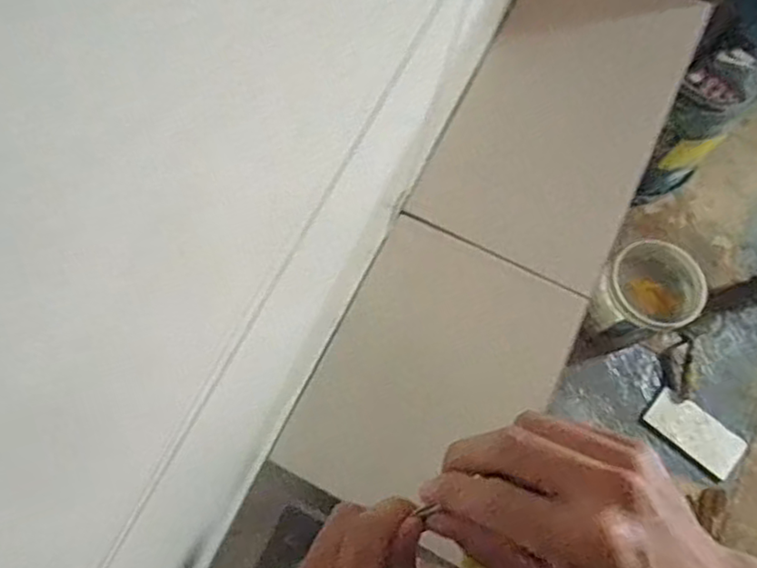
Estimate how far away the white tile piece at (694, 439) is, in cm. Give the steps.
Edge pixels: (652, 400), (737, 464)
Real size ~ 21.7 cm
Apparent size = sqrt((737 - 652)**2 + (464 - 400)**2) = 106 px
Focal length ~ 640 px
Distance = focal length * real size / apparent size = 640 * 21.7 / 106 = 131.0 cm
